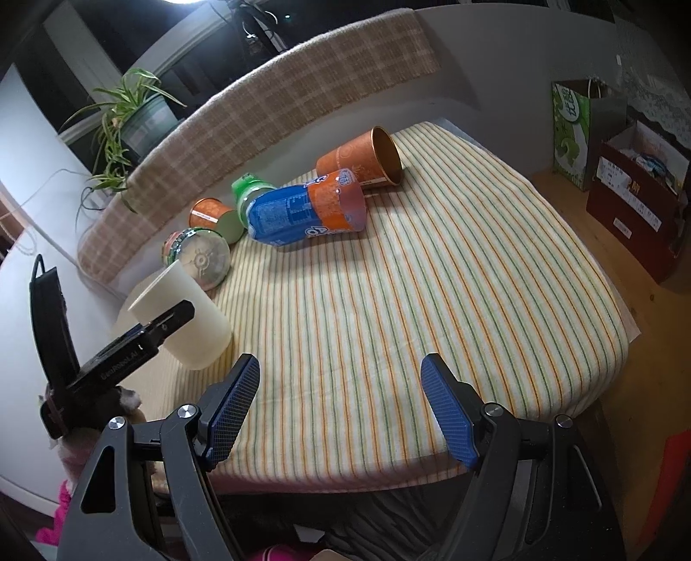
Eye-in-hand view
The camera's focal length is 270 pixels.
Depth-wise, the striped cloth at 475,266 or the spot at 325,105: which comes first?
the striped cloth at 475,266
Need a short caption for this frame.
Grippers at a cluttered striped tablecloth
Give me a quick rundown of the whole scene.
A gripper's two dark jaws with blue pads reach toward a table covered in a striped cloth, with several cups and containers lying toward the far and left side. Another black gripper is at the left by a white cup. A potted plant sits near the window, and boxes stand on the floor to the right.
what is distance of the orange cup at 362,159 to the camera
I need it in inches.
about 10.0in
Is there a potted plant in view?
Yes, there's a green leafy one at the upper left.
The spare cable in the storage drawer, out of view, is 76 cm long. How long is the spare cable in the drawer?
The spare cable is 76 cm long.
Check the photo: how much farther is the spot at 246,285 than the spot at 445,185 in inches?
about 2.1in
